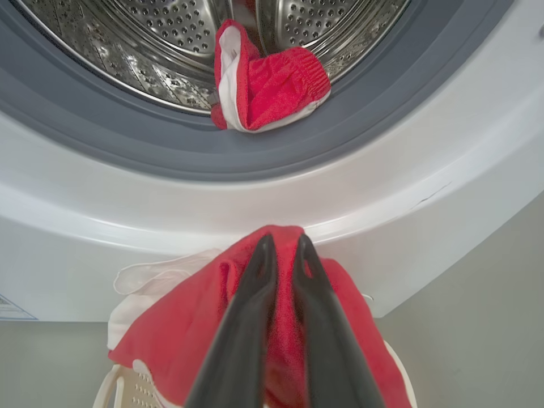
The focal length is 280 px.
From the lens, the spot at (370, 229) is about 26 cm away.
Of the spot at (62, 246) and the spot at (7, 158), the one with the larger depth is the spot at (62, 246).
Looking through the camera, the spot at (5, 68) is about 17 cm away.
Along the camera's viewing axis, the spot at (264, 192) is 25 cm out.
